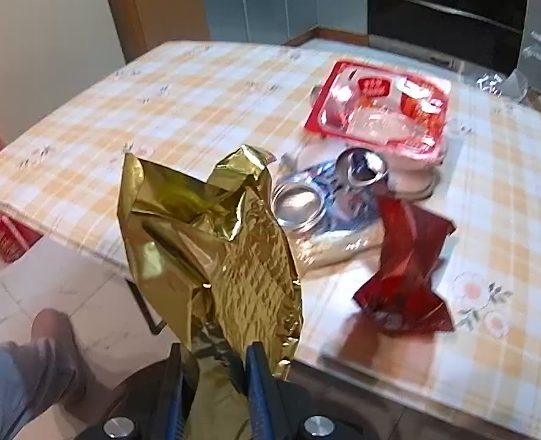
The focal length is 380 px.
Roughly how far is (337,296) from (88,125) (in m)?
0.492

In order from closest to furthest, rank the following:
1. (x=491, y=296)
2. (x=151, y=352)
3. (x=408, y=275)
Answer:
(x=408, y=275) → (x=491, y=296) → (x=151, y=352)

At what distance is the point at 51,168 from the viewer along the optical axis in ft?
1.575

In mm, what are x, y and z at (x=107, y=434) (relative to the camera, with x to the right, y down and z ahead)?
(-34, 46, 66)

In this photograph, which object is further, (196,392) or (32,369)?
(32,369)

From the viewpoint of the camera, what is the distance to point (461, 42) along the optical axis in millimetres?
1752

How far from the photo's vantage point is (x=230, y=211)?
13.6 cm

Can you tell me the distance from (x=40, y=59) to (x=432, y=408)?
115.1cm

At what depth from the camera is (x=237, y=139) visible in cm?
48.5

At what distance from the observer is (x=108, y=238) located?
14.55 inches

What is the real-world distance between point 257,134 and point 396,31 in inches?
75.85

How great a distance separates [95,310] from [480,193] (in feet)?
2.915

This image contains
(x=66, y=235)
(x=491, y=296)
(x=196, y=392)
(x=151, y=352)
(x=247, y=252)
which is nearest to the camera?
(x=196, y=392)

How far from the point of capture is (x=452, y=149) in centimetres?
45.7

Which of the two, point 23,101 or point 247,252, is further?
point 23,101

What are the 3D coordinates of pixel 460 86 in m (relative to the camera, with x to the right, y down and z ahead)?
(0.355, -0.250, 0.606)

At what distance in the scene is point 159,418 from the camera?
76mm

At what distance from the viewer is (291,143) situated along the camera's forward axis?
1.546ft

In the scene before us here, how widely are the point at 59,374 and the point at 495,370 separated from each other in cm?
71.5

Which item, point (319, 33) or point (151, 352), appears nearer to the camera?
point (151, 352)

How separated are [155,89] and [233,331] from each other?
617 millimetres

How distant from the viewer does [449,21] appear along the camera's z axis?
5.589 ft

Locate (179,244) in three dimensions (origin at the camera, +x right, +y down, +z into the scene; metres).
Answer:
(-0.028, 0.007, 0.112)
